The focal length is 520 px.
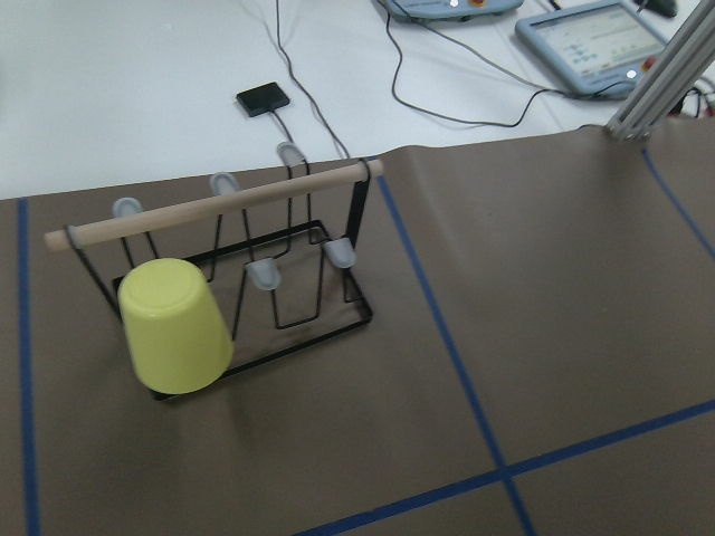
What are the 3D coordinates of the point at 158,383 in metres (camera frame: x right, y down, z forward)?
(-0.150, 0.085, 0.389)

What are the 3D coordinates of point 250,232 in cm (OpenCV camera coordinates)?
(-11.9, -4.2, 58.0)

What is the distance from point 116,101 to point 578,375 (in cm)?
73.8

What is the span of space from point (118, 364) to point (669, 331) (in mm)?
598

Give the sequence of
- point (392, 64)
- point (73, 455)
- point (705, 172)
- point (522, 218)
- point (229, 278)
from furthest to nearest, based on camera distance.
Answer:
point (392, 64), point (705, 172), point (522, 218), point (229, 278), point (73, 455)

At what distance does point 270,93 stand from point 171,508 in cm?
62.4

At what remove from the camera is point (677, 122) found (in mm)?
794

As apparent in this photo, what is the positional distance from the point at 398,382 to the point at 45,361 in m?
0.334

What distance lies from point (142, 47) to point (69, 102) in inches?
6.27

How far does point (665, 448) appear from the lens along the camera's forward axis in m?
0.529

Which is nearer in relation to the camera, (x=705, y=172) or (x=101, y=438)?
(x=101, y=438)

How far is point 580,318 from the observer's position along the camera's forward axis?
1.938 ft

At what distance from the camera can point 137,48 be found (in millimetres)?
842

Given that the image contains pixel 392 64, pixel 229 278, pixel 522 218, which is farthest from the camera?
pixel 392 64

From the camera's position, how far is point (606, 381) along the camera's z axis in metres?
0.557

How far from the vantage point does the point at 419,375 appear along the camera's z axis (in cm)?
52.9

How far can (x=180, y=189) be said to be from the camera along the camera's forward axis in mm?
596

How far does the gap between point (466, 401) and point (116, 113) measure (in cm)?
64.1

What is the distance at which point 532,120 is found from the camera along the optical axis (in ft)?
2.968

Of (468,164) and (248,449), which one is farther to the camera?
(468,164)

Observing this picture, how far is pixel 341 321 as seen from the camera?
541mm

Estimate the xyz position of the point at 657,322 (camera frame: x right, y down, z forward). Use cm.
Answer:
(35.0, 6.1, 60.4)
